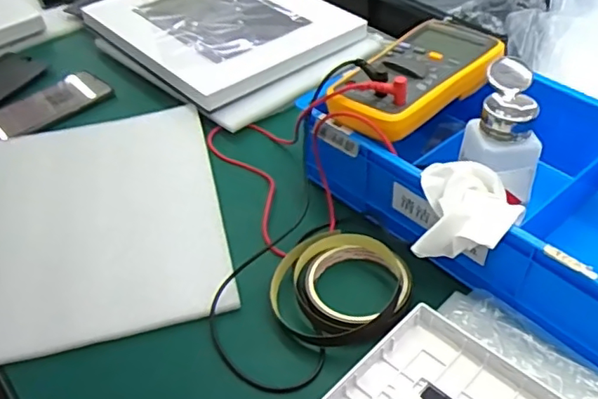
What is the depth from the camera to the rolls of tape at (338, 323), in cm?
46.1
